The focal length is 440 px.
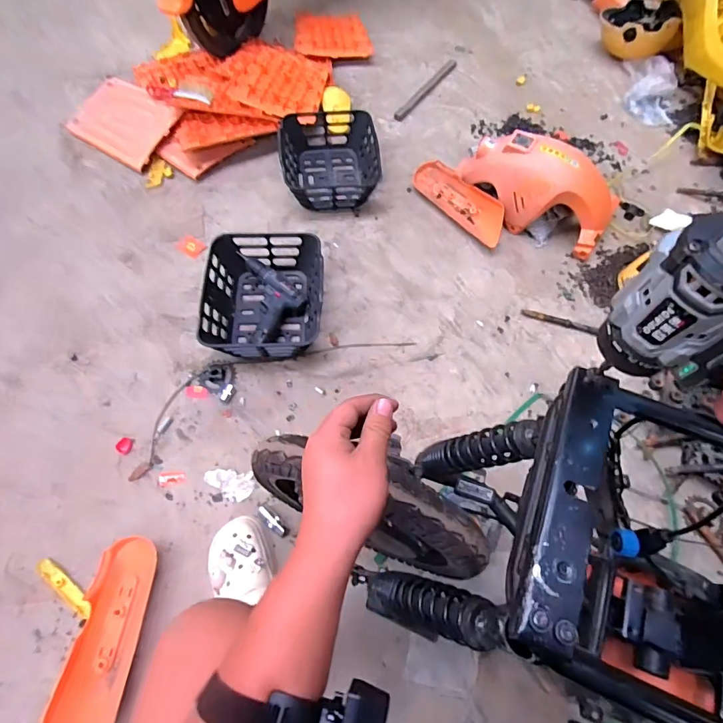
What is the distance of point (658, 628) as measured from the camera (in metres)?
0.542

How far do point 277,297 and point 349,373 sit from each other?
270 mm

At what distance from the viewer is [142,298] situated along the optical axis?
1156mm

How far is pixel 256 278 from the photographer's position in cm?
116.0

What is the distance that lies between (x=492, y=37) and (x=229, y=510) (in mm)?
2090

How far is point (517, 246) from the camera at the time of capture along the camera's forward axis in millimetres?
1267

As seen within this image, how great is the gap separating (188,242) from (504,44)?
1572 millimetres

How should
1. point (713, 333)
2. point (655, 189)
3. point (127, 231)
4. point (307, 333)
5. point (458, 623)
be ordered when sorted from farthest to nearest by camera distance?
1. point (655, 189)
2. point (127, 231)
3. point (307, 333)
4. point (458, 623)
5. point (713, 333)

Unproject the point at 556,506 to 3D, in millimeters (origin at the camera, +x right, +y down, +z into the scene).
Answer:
(136, 101, 307)

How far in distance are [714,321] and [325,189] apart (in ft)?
4.211

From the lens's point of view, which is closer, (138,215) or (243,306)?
(243,306)

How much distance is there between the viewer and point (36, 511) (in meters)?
0.841

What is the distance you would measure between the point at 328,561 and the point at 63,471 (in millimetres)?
836

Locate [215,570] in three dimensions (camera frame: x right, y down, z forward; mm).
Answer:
(-259, 371, 781)

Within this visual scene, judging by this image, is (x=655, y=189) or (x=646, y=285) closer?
(x=646, y=285)

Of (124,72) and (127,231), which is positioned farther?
(124,72)

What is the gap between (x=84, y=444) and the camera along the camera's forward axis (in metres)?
0.924

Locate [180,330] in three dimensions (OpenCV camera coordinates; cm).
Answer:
(-45.1, -7.7, 109.5)

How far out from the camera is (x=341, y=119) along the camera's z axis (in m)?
1.467

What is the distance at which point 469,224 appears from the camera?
129.0 cm

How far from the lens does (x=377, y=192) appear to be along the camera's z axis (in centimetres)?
134.0

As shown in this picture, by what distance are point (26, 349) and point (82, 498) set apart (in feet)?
1.440

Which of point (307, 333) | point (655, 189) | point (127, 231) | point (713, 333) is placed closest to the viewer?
point (713, 333)
